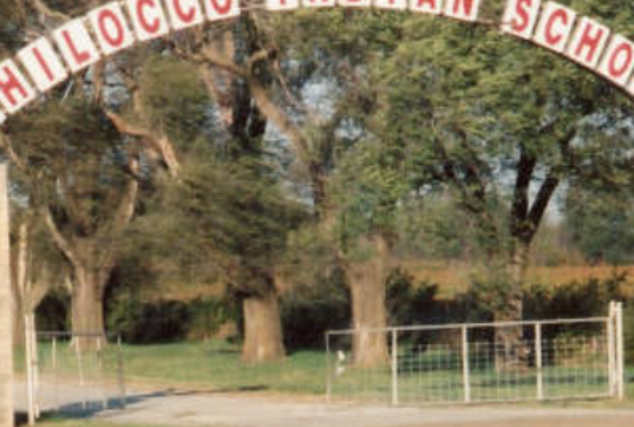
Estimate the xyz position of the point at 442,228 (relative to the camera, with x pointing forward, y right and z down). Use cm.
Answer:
(3700, 248, 30)

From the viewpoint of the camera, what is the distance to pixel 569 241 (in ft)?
253

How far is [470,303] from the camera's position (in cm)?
5079

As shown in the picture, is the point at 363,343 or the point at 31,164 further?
the point at 31,164

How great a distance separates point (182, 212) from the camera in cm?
4708

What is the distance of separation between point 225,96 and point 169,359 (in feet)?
24.8

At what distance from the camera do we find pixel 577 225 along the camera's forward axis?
46.9m

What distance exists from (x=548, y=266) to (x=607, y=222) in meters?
19.9

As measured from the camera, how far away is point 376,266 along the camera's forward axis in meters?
43.5

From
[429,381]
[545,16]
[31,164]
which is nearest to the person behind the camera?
[545,16]

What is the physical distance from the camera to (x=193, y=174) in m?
46.8

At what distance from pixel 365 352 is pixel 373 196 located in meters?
3.20

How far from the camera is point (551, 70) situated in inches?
1385

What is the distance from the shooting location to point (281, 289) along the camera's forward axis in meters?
50.5

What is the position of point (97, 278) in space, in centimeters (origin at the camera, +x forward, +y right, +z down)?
(5507, -644, 190)

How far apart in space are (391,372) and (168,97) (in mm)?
17004

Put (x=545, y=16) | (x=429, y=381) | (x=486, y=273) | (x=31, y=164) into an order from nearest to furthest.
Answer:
(x=545, y=16)
(x=429, y=381)
(x=486, y=273)
(x=31, y=164)

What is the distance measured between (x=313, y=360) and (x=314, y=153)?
7211 millimetres

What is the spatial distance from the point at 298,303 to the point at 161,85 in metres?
11.9

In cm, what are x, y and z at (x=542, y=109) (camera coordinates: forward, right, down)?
(3602, 436, -202)

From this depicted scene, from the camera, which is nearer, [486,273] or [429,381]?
[429,381]

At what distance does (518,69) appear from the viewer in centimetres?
3490

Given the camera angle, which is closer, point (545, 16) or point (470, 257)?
point (545, 16)
